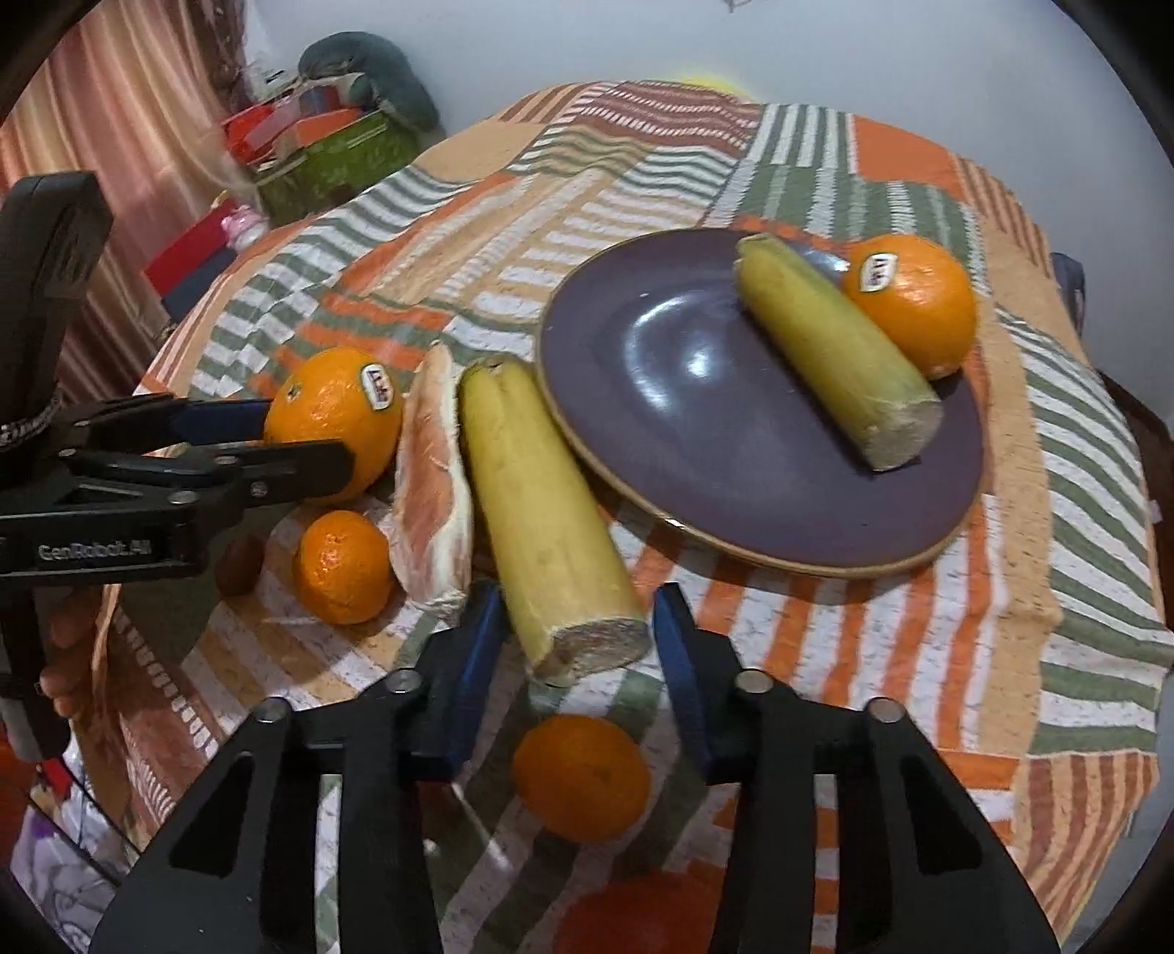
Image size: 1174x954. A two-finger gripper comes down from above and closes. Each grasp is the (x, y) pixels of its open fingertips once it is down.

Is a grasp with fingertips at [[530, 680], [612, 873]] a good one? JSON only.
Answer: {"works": false, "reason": "blocked"}

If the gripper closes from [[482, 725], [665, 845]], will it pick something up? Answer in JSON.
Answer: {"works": true}

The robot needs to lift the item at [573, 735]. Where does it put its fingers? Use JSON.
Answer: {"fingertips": [[445, 762], [728, 778]]}

